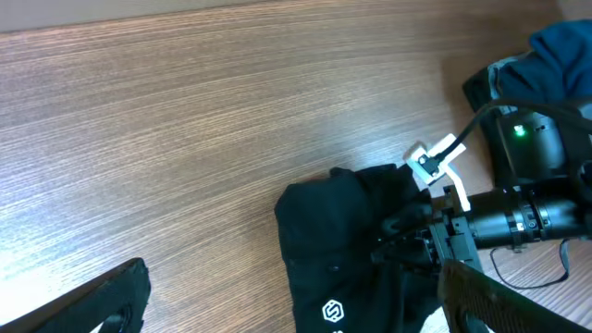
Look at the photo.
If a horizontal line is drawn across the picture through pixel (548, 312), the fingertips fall above it.
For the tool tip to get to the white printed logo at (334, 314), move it 4.3 cm to the right, 22.3 cm down and 15.8 cm forward.
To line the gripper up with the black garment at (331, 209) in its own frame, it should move 4.0 cm to the right and 12.0 cm down.
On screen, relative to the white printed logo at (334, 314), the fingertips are higher.
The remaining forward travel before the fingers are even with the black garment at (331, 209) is 21.3 cm.
